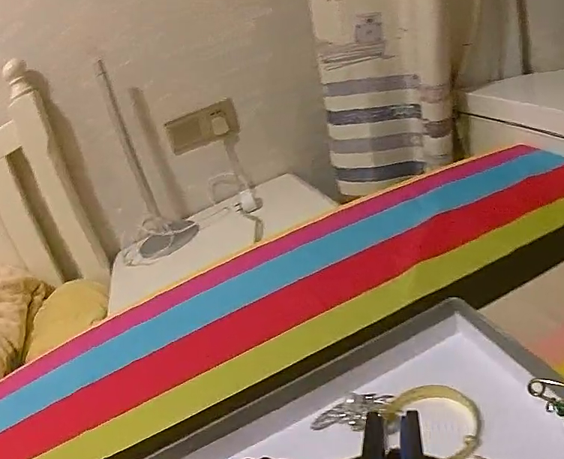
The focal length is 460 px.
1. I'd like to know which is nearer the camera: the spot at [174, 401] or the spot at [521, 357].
The spot at [521, 357].
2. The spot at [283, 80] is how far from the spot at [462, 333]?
99.2 centimetres.
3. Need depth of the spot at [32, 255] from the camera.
106.8 centimetres.
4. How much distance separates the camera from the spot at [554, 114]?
53.7 centimetres.
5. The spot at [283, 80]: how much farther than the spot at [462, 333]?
86.7 centimetres.
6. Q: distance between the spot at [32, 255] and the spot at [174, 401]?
90.7 centimetres.
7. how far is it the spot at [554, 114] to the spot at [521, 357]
43.6 centimetres.
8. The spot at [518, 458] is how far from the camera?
20.6 centimetres.
